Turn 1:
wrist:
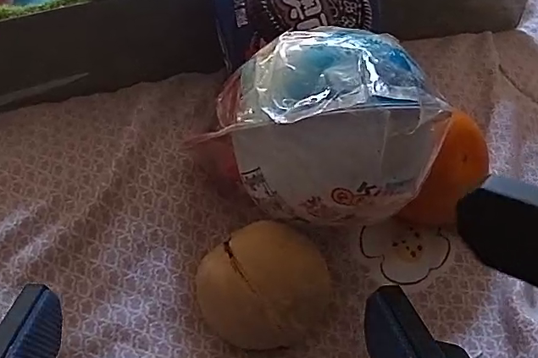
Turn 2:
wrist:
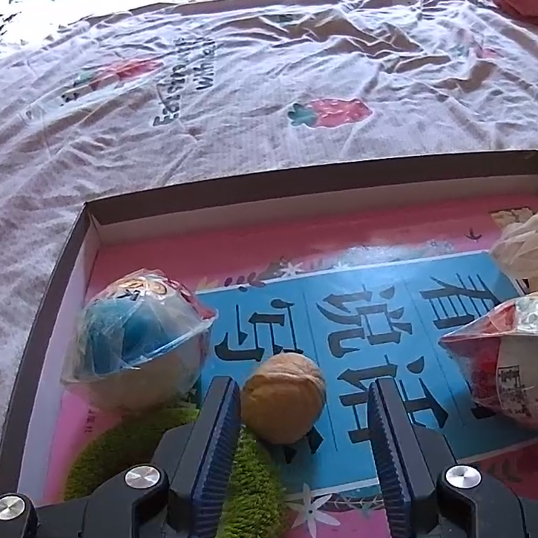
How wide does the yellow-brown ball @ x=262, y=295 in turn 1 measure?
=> ~3.3 cm
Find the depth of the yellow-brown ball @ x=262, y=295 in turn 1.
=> ~11.6 cm
